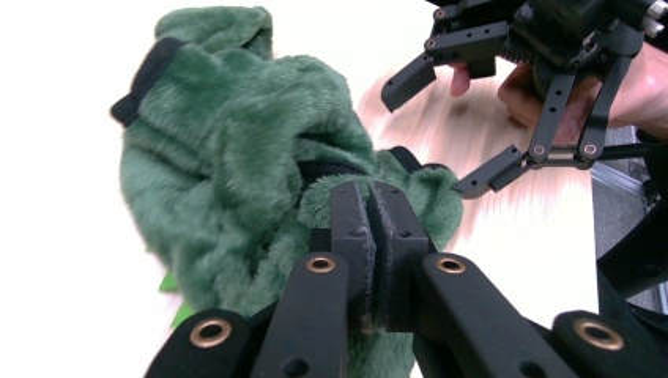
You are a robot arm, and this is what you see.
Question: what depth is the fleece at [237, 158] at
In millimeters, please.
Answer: 156 millimeters or so.

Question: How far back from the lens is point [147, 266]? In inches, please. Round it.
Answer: Somewhere near 7 inches.

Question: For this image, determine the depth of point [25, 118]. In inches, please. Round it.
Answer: It's 8 inches away.

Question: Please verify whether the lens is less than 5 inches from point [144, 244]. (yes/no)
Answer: no

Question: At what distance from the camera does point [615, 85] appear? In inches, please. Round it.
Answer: Roughly 7 inches.

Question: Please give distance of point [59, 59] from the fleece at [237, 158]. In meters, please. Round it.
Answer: 0.17 meters

